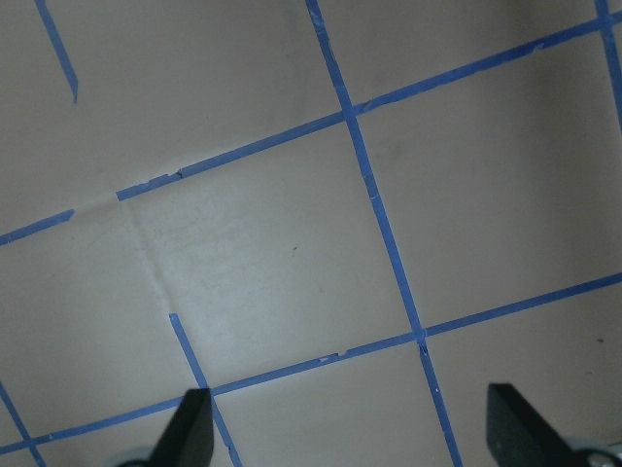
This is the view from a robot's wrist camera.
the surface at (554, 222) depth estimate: 440mm
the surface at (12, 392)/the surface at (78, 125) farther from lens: The surface at (12, 392)
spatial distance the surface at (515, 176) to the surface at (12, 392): 609mm
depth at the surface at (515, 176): 433mm
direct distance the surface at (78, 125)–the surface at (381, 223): 318mm
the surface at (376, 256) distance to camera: 461mm
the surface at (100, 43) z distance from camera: 431mm
